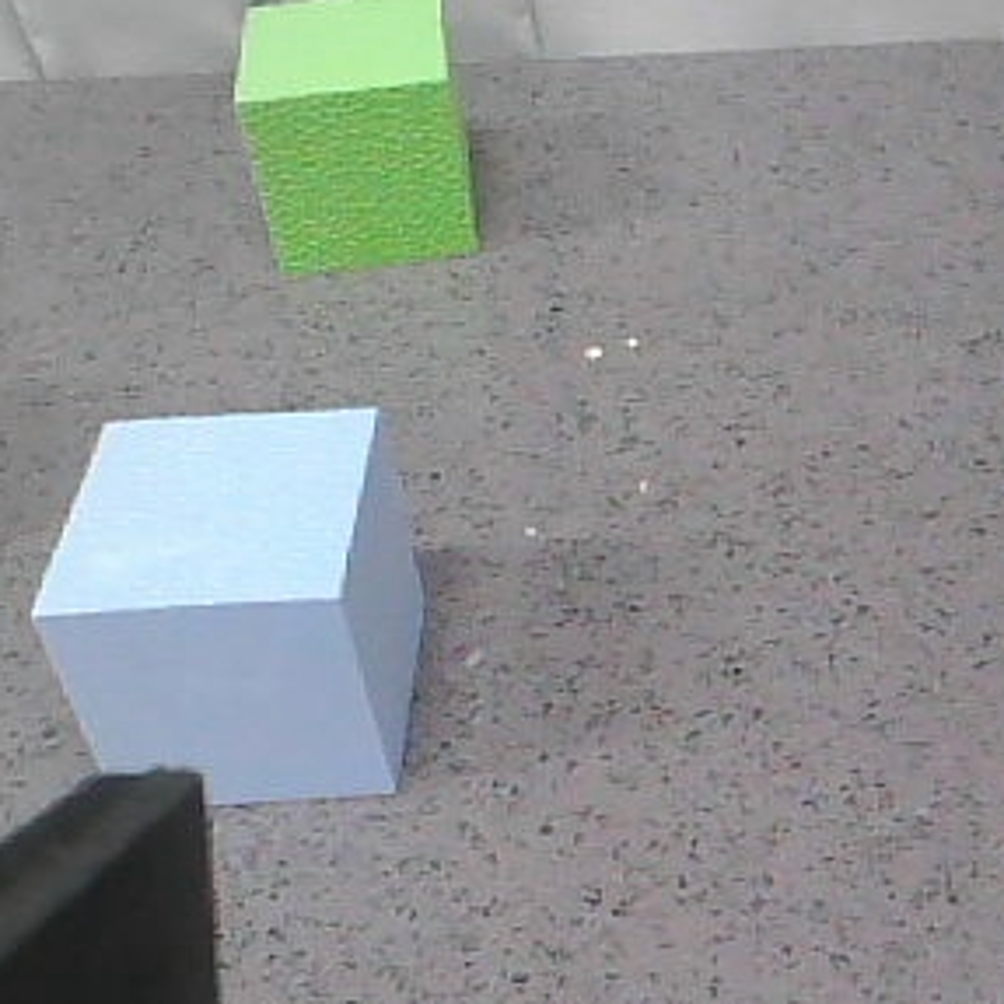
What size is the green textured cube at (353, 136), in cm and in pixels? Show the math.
Physical size ≈ 8.2 cm
Edge pixels: (334, 0), (371, 263)
Size in pixels = √((371 − 334)² + (263 − 0)²) = 266 px
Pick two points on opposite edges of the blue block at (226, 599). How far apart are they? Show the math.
Physical size ≈ 8.3 cm
Edge pixels: (218, 419), (237, 803)
Size in pixels = √((237 − 218)² + (803 − 419)²) = 384 px
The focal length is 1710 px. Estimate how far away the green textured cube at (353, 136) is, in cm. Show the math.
Distance from the camera = focal length × physical size ÷ size in pixels = 1710 × 8.2 ÷ 266 = 52.7 cm
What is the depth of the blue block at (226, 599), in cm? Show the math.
Distance from the camera = focal length × physical size ÷ size in pixels = 1710 × 8.3 ÷ 384 = 37.0 cm
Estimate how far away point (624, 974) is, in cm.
33.6
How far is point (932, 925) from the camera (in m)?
0.341
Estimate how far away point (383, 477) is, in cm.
37.9
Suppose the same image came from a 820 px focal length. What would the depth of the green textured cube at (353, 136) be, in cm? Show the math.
Distance from the camera = focal length × physical size ÷ size in pixels = 820 × 8.2 ÷ 266 = 25.3 cm
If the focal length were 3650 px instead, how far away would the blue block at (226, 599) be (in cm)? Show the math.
Distance from the camera = focal length × physical size ÷ size in pixels = 3650 × 8.3 ÷ 384 = 78.9 cm
